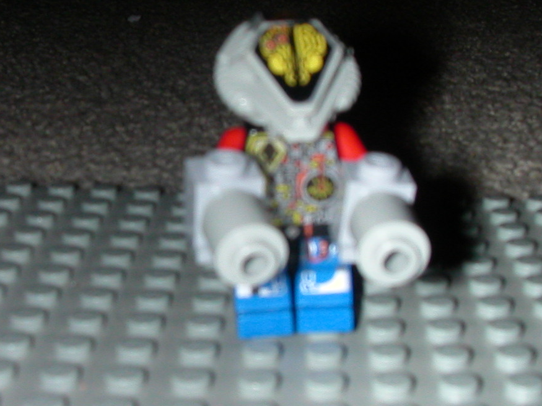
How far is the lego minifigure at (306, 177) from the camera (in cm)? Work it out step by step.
Edge pixels: (306, 20), (306, 334)
True size ≈ 3.8 cm
Size in pixels = 334 - 20 = 314 px
Focal length ≈ 1060 px
Distance = focal length × true size / size in pixels = 1060 × 3.8 / 314 = 12.8 cm
